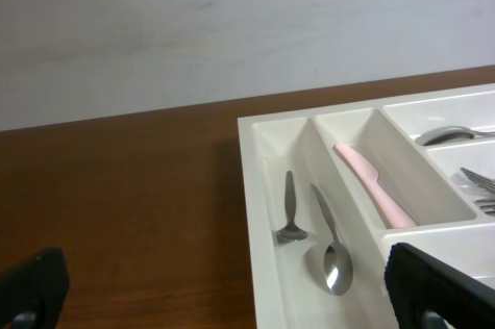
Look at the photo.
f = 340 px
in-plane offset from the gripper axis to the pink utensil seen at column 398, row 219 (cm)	15.4 right, 12.3 down
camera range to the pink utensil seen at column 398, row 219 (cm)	30.4
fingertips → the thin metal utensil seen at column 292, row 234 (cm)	23.1
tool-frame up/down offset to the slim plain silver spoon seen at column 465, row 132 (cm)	9.3 down
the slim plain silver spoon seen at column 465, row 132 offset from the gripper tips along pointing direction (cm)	29.7
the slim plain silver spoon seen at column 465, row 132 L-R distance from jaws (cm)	28.3 right
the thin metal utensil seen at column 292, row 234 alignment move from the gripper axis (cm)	5.9 right, 14.1 down
